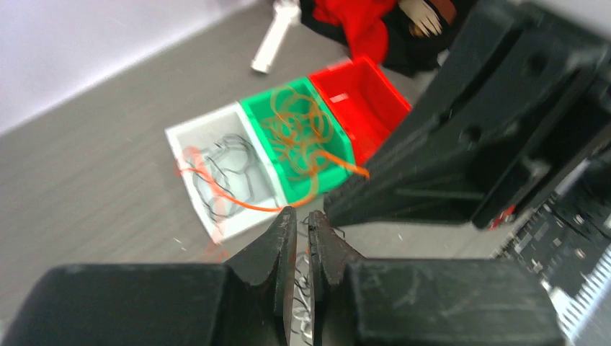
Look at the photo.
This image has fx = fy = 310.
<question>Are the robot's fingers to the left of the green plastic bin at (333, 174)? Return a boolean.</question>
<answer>true</answer>
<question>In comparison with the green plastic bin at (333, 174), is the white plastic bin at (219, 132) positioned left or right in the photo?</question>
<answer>left</answer>
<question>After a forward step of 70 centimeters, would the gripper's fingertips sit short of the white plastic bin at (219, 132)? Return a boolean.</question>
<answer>false</answer>
